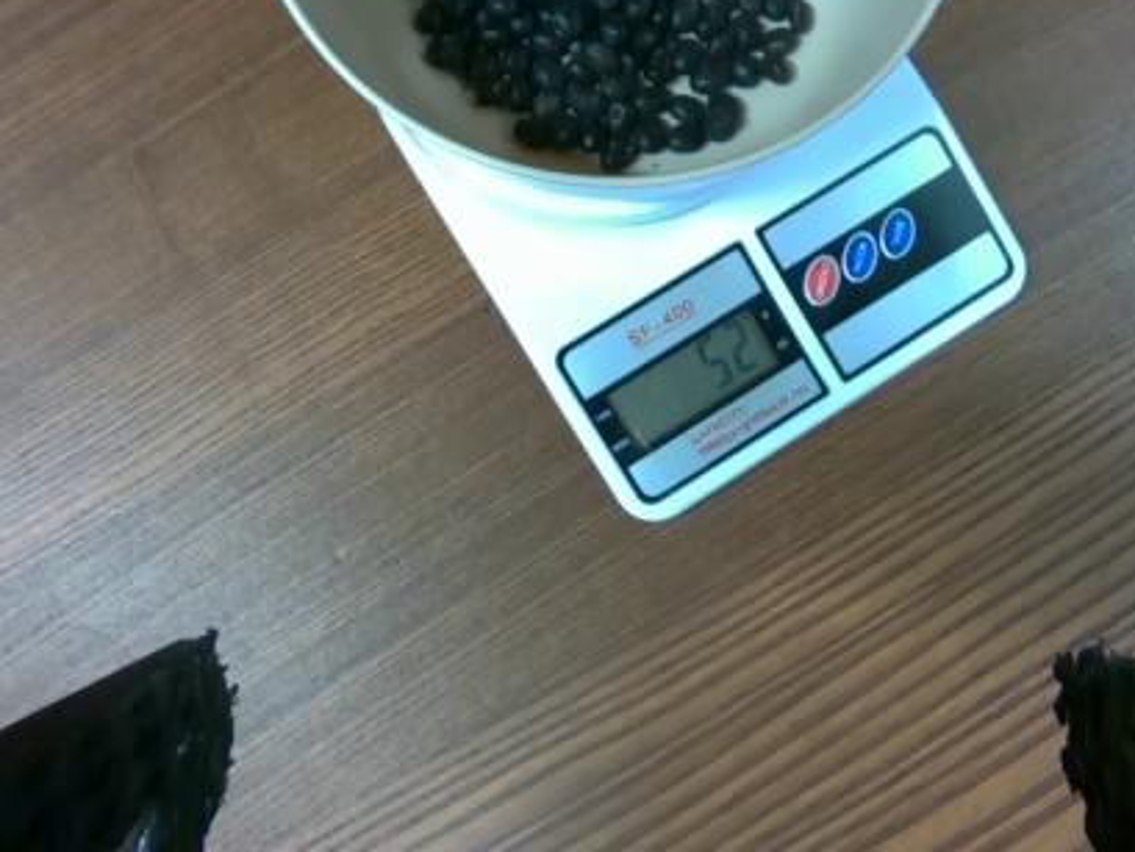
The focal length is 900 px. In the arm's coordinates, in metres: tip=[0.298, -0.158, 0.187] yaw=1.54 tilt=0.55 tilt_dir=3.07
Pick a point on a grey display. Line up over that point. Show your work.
Grey display: at (709, 370)
Where the gripper would land: (647, 539)
Offset right in the picture ≈ 0.017 m
Offset up in the picture ≈ 0.054 m
Picture right, in the arm's axes = (cos(yaw), sin(yaw)) = (cos(1.54), sin(1.54)) = (0.031, 1.000)
Picture up, in the arm's axes = (-sin(yaw), cos(yaw)) = (-1.000, 0.031)
Move = offset right × picture right + offset up × picture up = 0.017 × (0.031, 1.000) + 0.054 × (-1.000, 0.031) = (-0.053, 0.019) m
Target = tip + move = (0.298, -0.158) + (-0.053, 0.019) = (0.245, -0.139) m
Distance to move = √((-0.053)² + 0.019²) = 0.056 m
Lined up before moving (within 0.02 m)? 0.056 ≥ 0.02, so no
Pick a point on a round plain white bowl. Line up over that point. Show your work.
Round plain white bowl: at (320, 1)
Where the gripper would land: (647, 539)
Offset right in the picture ≈ -0.080 m
Offset up in the picture ≈ 0.132 m
Picture right, in the arm's axes = (cos(yaw), sin(yaw)) = (cos(1.54), sin(1.54)) = (0.031, 1.000)
Picture up, in the arm's axes = (-sin(yaw), cos(yaw)) = (-1.000, 0.031)
Move = offset right × picture right + offset up × picture up = -0.080 × (0.031, 1.000) + 0.132 × (-1.000, 0.031) = (-0.134, -0.076) m
Target = tip + move = (0.298, -0.158) + (-0.134, -0.076) = (0.164, -0.234) m
Distance to move = √((-0.134)² + (-0.076)²) = 0.154 m
Lined up before moving (within 0.02 m)? 0.154 ≥ 0.02, so no
